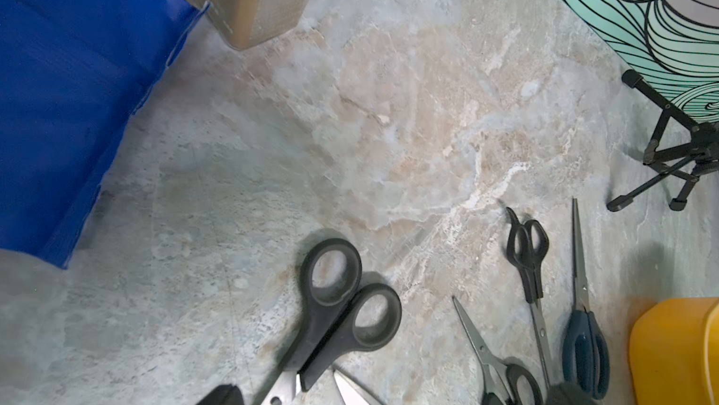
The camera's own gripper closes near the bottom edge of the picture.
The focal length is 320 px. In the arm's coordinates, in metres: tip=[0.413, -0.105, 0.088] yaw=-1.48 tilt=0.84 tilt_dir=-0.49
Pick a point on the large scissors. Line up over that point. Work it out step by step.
Large scissors: pixel (332, 335)
Spot straight below the gripper: (316, 357)
Gap right in the image ≈ 0.008 m
Gap up in the image ≈ 0.009 m
Image right, in the arm's axes = (cos(yaw), sin(yaw)) = (cos(-1.48), sin(-1.48)) = (0.091, -0.996)
Image up, in the arm's axes = (-sin(yaw), cos(yaw)) = (0.996, 0.091)
Move = gap right × image right + gap up × image up = 0.008 × (0.091, -0.996) + 0.009 × (0.996, 0.091) = (0.010, -0.007) m
New position = tip + move = (0.413, -0.105) + (0.010, -0.007) = (0.423, -0.112) m
Distance to move = √(0.010² + (-0.007)²) = 0.012 m
Lined up before the move (within 0.02 m)? 0.012 < 0.02, so yes
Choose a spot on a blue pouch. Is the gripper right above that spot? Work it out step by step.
Blue pouch: pixel (67, 29)
Spot straight below the gripper: (316, 357)
Gap right in the image ≈ -0.100 m
Gap up in the image ≈ 0.113 m
Image right, in the arm's axes = (cos(yaw), sin(yaw)) = (cos(-1.48), sin(-1.48)) = (0.091, -0.996)
Image up, in the arm's axes = (-sin(yaw), cos(yaw)) = (0.996, 0.091)
Move = gap right × image right + gap up × image up = -0.100 × (0.091, -0.996) + 0.113 × (0.996, 0.091) = (0.103, 0.110) m
New position = tip + move = (0.413, -0.105) + (0.103, 0.110) = (0.516, 0.005) m
Distance to move = √(0.103² + 0.110²) = 0.151 m
Lined up (within 0.02 m)? 0.151 ≥ 0.02, so no
